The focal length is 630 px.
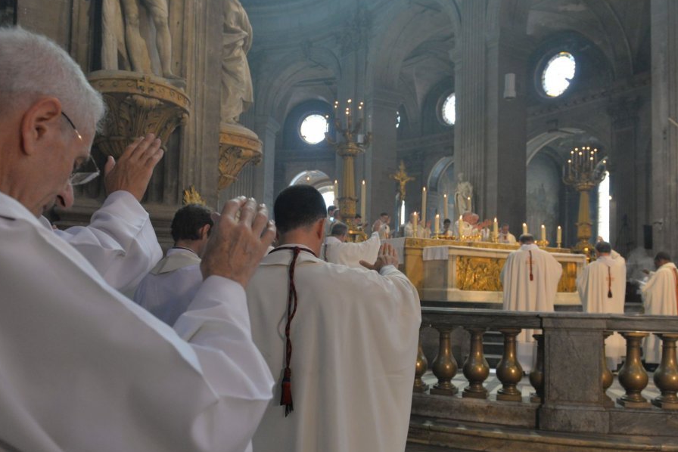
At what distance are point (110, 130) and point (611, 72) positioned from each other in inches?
950

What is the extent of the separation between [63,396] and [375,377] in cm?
184

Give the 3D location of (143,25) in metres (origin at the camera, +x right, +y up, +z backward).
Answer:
(-1.95, 2.00, -6.32)

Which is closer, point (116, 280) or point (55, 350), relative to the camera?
point (55, 350)

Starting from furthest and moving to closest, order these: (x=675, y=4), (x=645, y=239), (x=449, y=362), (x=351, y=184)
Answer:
(x=645, y=239) > (x=675, y=4) > (x=351, y=184) > (x=449, y=362)

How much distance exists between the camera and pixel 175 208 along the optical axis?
654cm

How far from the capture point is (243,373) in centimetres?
88

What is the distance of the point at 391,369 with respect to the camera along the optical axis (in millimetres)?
2516

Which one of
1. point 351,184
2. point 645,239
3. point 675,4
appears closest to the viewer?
point 351,184

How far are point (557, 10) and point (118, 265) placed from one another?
88.0 ft

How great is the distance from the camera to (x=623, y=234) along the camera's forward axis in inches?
951

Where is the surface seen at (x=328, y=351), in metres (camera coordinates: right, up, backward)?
(-0.04, -0.48, -2.40)

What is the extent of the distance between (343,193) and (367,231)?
29.2 feet

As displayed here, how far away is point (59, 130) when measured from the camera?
1059 millimetres

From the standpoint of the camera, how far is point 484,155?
721 inches

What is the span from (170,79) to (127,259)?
15.4ft

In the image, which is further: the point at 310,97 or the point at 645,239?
the point at 310,97

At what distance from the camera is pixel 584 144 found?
2906cm

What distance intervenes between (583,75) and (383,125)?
919cm

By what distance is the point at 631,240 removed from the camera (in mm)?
23845

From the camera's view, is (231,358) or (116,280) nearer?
(231,358)

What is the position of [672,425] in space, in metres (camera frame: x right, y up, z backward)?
(2.37, -1.42, -4.48)

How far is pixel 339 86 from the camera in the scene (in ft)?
85.9
